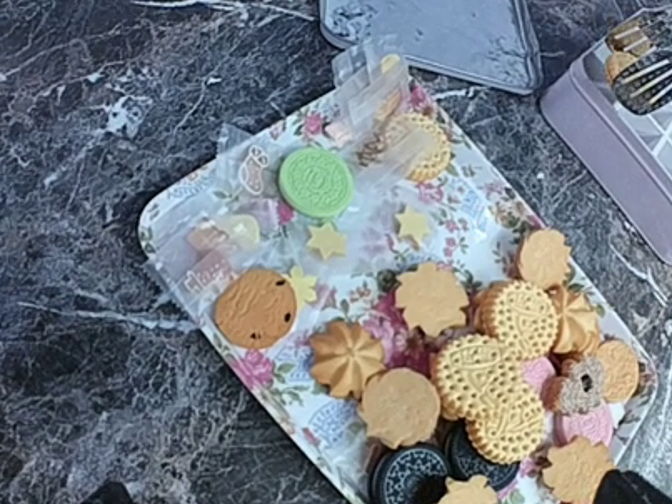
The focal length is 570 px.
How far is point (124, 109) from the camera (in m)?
0.318
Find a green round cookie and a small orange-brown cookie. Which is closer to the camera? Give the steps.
Green round cookie: at (315, 184), depth ≈ 32.8 cm
Small orange-brown cookie: at (257, 306), depth ≈ 28.5 cm
Depths: 28.5 < 32.8
Closer: small orange-brown cookie
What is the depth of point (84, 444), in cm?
23.8
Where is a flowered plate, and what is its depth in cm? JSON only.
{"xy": [479, 217], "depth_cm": 36.8}
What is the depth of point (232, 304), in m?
0.282
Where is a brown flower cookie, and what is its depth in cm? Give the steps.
Pixel: (349, 356)
Edge pixels: (321, 384), (366, 331)
Span in pixels = √((366 − 321)² + (384 − 331)²) = 70 px
Real span ≈ 3.7 cm
Distance from the camera = focal length × real span / span in pixels = 570 × 3.7 / 70 = 30.1 cm
